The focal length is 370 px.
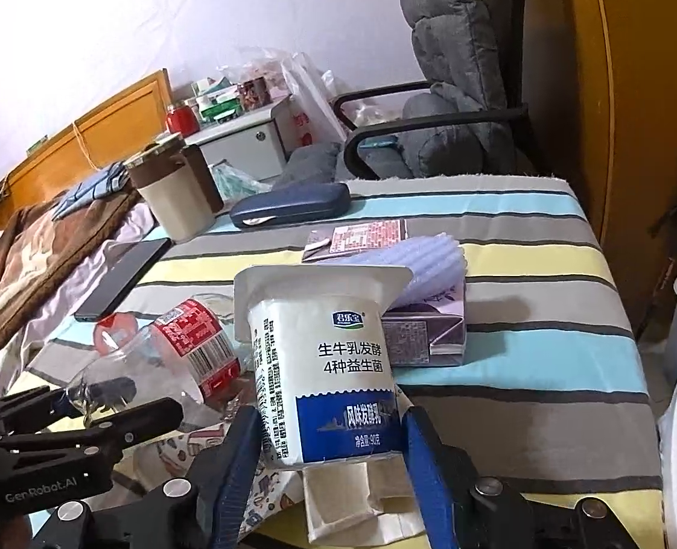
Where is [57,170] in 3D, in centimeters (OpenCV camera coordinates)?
(-125.3, -52.4, 128.5)

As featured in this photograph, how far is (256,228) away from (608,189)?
57.4 centimetres

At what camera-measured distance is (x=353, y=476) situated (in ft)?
0.450

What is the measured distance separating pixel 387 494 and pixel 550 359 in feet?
0.407

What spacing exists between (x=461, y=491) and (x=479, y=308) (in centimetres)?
18.2

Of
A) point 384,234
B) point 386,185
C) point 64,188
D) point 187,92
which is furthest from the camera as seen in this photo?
point 64,188

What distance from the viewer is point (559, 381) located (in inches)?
6.81

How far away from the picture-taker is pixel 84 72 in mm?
1140

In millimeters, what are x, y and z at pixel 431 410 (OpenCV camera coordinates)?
(50, 71, 183)

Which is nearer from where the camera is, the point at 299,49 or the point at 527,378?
the point at 527,378

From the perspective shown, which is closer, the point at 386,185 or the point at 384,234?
the point at 384,234

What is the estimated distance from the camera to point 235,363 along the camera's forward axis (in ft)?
0.626

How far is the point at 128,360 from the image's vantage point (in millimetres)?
183

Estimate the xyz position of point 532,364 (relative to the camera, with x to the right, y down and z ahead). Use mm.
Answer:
(112, 48, 188)

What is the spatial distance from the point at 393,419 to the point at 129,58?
5.283 ft

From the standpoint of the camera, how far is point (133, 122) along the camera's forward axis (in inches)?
45.64

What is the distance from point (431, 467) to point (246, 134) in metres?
0.878

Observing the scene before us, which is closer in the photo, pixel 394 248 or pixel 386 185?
pixel 394 248

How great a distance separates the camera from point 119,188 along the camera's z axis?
3.104 ft

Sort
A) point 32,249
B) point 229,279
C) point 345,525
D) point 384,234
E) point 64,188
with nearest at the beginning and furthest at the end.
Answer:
1. point 345,525
2. point 384,234
3. point 229,279
4. point 32,249
5. point 64,188

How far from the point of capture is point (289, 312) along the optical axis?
0.112 meters

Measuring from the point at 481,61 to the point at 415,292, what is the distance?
0.425 metres

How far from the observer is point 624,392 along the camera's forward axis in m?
0.152
